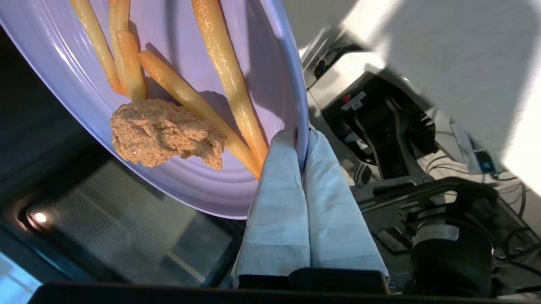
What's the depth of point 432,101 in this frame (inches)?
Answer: approximately 10 in
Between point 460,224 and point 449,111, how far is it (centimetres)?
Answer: approximately 17 cm
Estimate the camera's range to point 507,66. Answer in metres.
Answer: approximately 0.21 m
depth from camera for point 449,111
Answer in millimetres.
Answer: approximately 255 mm
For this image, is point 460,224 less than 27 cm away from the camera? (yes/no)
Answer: no
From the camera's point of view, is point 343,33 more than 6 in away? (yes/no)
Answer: yes
